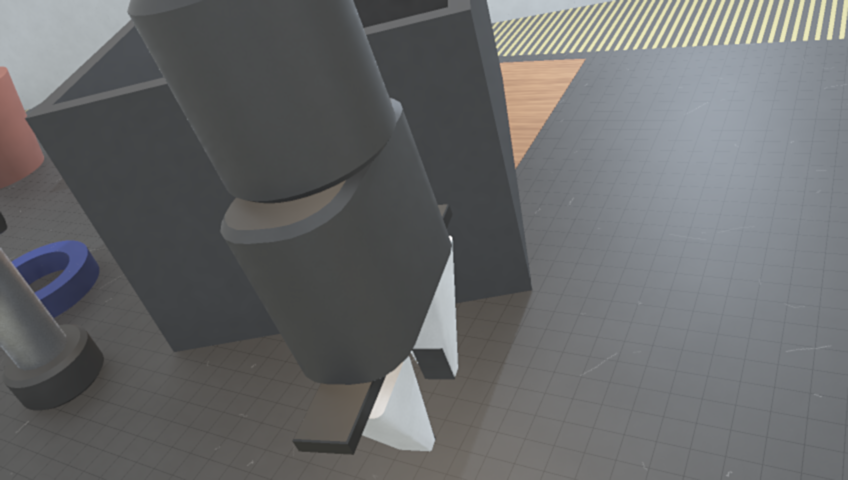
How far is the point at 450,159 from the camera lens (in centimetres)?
47.9

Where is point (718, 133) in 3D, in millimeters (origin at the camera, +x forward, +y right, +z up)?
(651, 268, 97)

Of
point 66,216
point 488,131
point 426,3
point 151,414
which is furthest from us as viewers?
point 66,216

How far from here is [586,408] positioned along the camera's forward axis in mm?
443

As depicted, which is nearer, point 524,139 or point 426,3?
point 524,139

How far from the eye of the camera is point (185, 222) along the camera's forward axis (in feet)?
1.695

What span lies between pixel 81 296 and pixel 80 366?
0.149m

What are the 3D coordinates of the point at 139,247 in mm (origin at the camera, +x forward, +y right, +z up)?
(531, -211, -6)

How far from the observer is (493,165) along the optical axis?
0.481 metres

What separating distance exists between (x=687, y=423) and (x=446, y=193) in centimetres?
21.1

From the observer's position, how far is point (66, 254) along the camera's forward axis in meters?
0.739

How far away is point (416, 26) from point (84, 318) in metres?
0.448

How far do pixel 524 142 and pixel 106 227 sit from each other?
40.2 cm

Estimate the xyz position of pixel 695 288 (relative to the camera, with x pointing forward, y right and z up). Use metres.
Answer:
(0.502, 0.190, -0.034)

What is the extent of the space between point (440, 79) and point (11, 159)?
79.2 cm

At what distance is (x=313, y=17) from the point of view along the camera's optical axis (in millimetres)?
173

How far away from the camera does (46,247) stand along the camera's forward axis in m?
0.759

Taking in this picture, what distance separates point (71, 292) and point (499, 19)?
2770mm

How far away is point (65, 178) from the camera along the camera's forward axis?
0.498 m

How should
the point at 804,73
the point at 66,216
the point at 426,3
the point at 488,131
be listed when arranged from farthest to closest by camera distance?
the point at 66,216 > the point at 426,3 > the point at 804,73 > the point at 488,131

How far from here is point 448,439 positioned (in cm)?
45.1

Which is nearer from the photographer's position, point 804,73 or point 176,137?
point 176,137
